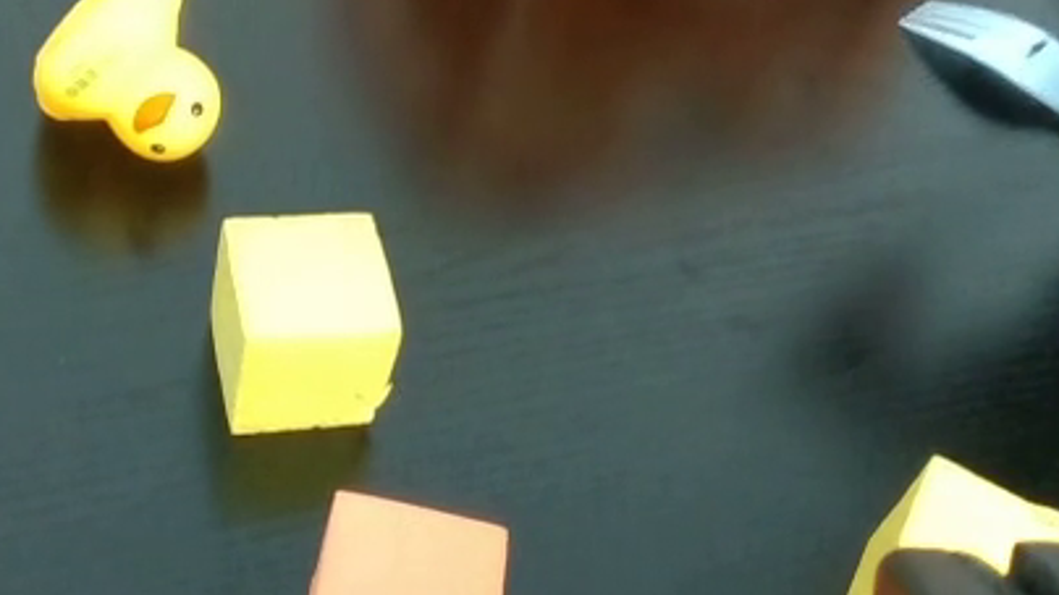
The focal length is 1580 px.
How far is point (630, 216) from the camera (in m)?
0.44
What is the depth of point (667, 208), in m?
0.44
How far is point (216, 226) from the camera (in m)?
0.41
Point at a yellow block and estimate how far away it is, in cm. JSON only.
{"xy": [308, 323], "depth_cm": 34.5}
